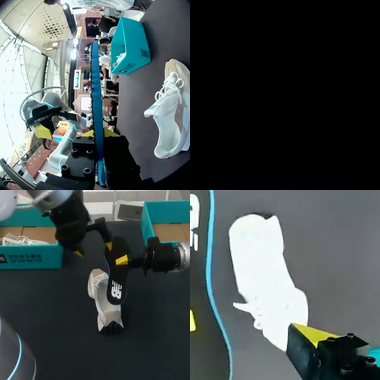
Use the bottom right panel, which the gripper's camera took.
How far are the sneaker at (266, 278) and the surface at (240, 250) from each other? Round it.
7 cm
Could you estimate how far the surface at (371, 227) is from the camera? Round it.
39 cm
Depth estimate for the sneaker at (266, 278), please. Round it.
34 cm
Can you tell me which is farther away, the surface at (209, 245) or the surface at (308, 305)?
the surface at (308, 305)
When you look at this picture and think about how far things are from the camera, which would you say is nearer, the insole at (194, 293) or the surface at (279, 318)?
the insole at (194, 293)
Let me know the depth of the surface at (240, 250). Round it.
34 cm
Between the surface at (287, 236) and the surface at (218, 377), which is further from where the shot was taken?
the surface at (287, 236)
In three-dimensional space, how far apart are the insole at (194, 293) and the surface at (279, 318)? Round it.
21 cm
